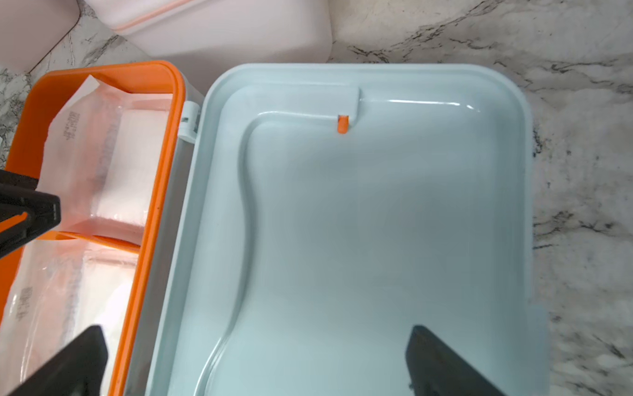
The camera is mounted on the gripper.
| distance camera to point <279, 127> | 180 millimetres |
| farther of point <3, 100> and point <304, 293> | point <3, 100> |
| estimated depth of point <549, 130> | 247 millimetres |
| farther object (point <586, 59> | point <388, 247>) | point <586, 59> |
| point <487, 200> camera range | 169 millimetres |
